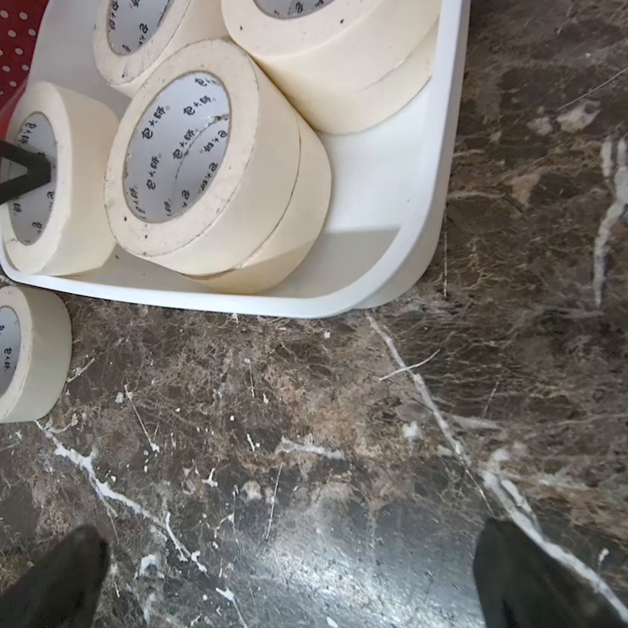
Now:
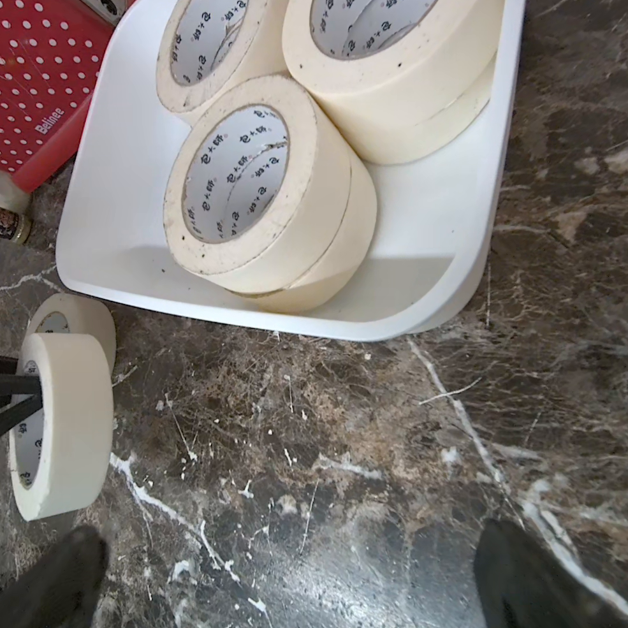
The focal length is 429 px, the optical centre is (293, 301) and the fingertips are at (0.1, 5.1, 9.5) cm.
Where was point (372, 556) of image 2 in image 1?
[337, 536]
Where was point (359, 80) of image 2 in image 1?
[301, 39]
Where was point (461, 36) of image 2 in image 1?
out of view
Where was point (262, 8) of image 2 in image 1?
out of view
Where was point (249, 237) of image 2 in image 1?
[192, 214]
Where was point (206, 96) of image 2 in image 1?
[144, 65]
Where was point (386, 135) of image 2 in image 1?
[335, 101]
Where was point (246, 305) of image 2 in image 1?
[197, 287]
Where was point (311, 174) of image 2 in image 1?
[254, 143]
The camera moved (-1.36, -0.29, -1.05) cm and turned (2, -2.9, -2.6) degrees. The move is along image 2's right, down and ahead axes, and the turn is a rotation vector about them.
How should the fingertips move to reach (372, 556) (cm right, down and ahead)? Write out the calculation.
In image 1: (337, 536)
Lens distortion: small
With the camera's turn undone = (337, 536) rotated by (-2, 2.9, 2.6) degrees = (349, 560)
Disparity in x = 349 − 372 = -23 px
Pixels from centre = 349 − 293 = 56 px
Depth = (focal length × move right − pixels from centre × move ahead) ÷ disparity = (429 × (-1.36) − 56 × (-1.05)) ÷ (-23) = (-583.44 − (-58.8)) ÷ (-23) = -524.64 ÷ (-23) = 22.8 cm
Right of the camera ≈ 4.2 cm
Down from the camera ≈ 12.6 cm
From the fingertips = (right, down, depth) − fingertips = (4.2, 12.6, 22.8) − (0.1, 5.1, 9.5) = (4.1, 7.5, 13.3) cm
Between the fingers? no
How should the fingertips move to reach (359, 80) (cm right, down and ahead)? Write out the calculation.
In image 1: (301, 39)
Lens distortion: small
With the camera's turn undone = (301, 39) rotated by (-2, 2.9, 2.6) degrees = (334, 60)
Disparity in x = 334 − 359 = -25 px
Pixels from centre = 334 − 293 = 41 px
Depth = (focal length × move right − pixels from centre × move ahead) ÷ disparity = (429 × (-1.36) − 41 × (-1.05)) ÷ (-25) = (-583.44 − (-43.05)) ÷ (-25) = -540.39 ÷ (-25) = 21.6 cm
Right of the camera ≈ 3.3 cm
Down from the camera ≈ -10.4 cm
From the fingertips = (right, down, depth) − fingertips = (3.3, -10.4, 21.6) − (0.1, 5.1, 9.5) = (3.2, -15.5, 12.1) cm
Between the fingers? no
